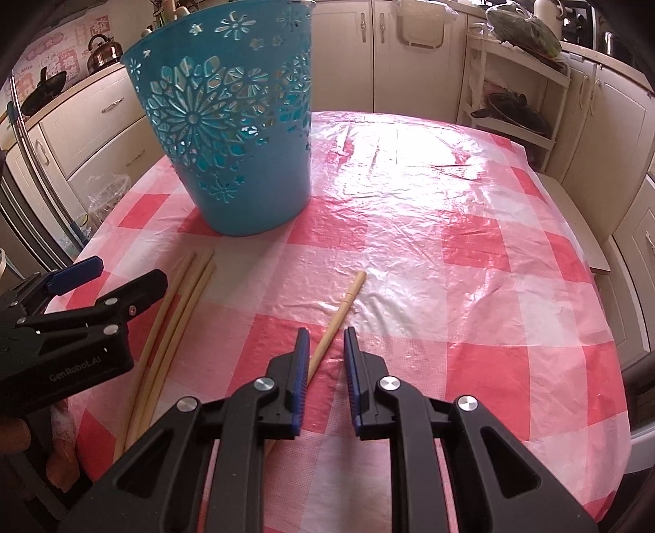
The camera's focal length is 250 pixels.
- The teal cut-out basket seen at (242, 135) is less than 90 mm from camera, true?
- no
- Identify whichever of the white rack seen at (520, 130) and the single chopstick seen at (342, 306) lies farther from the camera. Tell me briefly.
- The white rack, by depth.
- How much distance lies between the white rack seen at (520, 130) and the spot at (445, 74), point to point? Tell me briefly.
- roughly 377 mm
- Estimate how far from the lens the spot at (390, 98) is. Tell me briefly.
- 854 mm.
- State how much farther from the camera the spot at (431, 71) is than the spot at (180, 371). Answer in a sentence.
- The gap is 571 mm.
